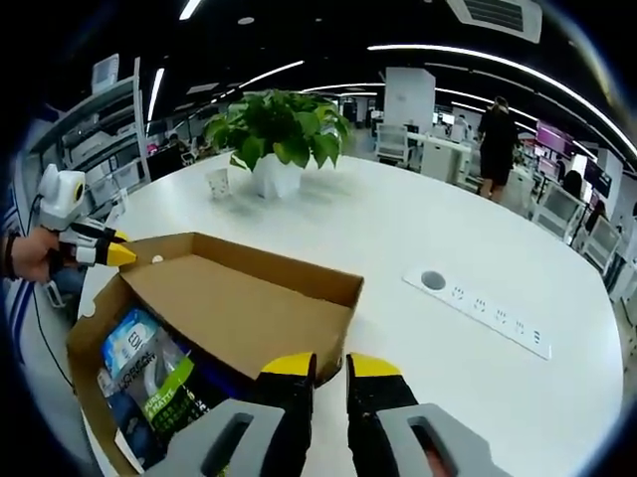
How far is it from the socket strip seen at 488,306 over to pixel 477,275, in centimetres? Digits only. 7.0
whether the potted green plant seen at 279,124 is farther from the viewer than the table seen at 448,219 no
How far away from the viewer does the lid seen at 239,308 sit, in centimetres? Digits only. 19.7
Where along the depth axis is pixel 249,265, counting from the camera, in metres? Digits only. 0.280
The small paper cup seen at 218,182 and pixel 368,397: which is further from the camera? small paper cup seen at 218,182
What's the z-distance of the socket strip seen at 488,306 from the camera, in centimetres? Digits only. 24.8
